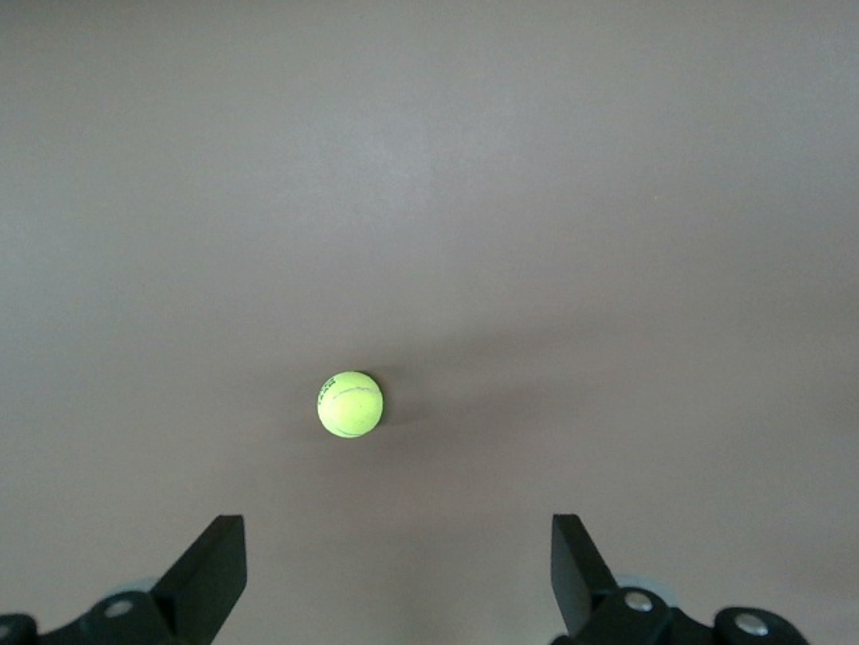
**In the left-right direction, how far is the yellow-green tennis ball at (350, 395) from the fingers, in mm?**
70 millimeters to the left

